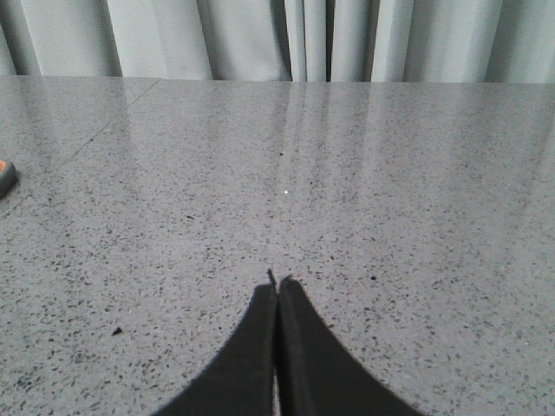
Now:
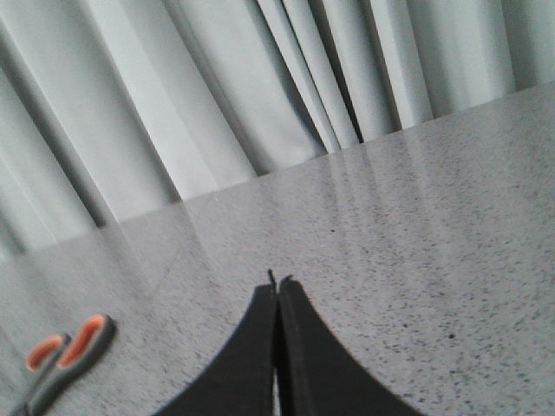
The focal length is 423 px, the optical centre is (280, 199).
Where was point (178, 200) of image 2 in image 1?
[118, 75]
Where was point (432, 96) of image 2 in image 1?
[409, 60]
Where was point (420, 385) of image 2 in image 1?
[334, 311]
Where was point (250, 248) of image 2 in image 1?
[189, 145]
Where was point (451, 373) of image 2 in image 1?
[366, 308]
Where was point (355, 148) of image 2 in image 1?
[321, 85]
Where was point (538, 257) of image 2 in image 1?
[469, 231]
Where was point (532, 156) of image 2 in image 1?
[486, 144]
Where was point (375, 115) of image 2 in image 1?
[351, 59]
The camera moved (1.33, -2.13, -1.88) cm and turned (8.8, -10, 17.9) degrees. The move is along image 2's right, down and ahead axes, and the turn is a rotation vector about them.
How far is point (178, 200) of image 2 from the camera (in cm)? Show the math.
Same point in image 1: (118, 75)
Lens distortion: small
Without the rotation = (118, 75) rotated by (-8.8, 10, -17.9) degrees = (182, 187)
Shift in y = 187 - 200 = -13 px
Pixels from centre = 187 - 199 = -12 px
Depth = (focal length · move down - pixels from centre · move ahead) / shift = (423 · (-2.13) - (-12) · (-1.88)) / (-13) = (-900.99 - 22.56) / (-13) = -923.55 / (-13) = 71.0 cm
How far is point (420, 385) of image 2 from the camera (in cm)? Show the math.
Same point in image 1: (334, 311)
Lens distortion: small
Without the rotation = (334, 311) rotated by (-8.8, 10, -17.9) degrees = (462, 353)
Shift in x = 462 - 420 = 42 px
Pixels from centre = 462 - 280 = 182 px
Depth = (focal length · move right - pixels from centre · move ahead) / shift = (423 · 1.33 - 182 · (-1.88)) / 42 = (562.59 - (-342.16)) / 42 = 904.75 / 42 = 21.5 cm
